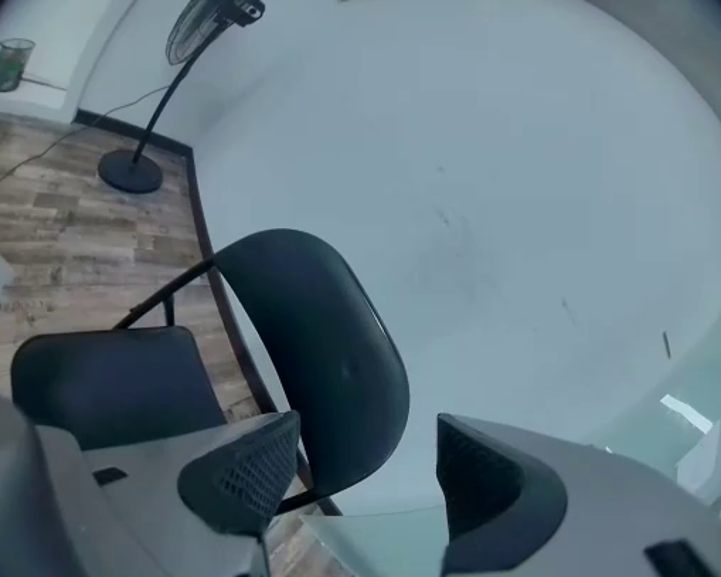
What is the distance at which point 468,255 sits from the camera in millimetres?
526

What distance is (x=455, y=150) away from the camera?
54.8cm

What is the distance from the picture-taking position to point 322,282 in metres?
0.310

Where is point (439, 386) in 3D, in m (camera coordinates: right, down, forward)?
(0.220, 0.266, 0.531)

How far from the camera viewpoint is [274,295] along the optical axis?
0.307 m

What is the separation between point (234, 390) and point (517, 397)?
1040 mm

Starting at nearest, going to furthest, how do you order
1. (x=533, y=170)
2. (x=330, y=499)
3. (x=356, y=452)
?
1. (x=356, y=452)
2. (x=533, y=170)
3. (x=330, y=499)

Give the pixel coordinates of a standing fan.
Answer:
(216, 13)

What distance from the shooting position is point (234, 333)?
0.911 metres

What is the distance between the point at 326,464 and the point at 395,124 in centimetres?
90.2

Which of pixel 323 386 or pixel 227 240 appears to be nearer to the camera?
pixel 323 386

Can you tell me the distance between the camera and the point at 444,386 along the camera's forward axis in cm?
52.7

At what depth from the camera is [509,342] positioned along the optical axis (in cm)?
46.8

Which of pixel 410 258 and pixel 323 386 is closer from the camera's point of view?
pixel 323 386

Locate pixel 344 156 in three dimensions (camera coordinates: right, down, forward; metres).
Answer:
(-0.054, -0.461, 0.699)

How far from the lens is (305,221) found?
0.750 meters

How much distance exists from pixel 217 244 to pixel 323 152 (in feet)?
2.353

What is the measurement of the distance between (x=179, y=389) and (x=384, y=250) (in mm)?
620

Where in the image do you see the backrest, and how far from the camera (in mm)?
(323,353), 284 mm
